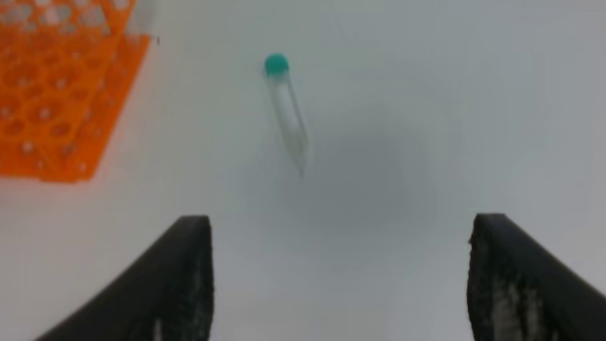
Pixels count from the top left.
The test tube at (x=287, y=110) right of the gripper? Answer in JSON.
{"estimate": false}
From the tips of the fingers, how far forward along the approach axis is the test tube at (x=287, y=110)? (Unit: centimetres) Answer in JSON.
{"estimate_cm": 38.3}
